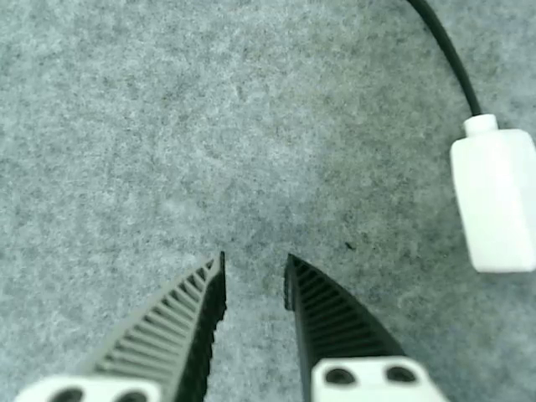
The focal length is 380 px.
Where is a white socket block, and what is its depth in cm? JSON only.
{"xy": [494, 161], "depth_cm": 13.0}
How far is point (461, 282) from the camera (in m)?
0.15
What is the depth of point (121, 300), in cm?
14.9
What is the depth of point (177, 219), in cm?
15.1
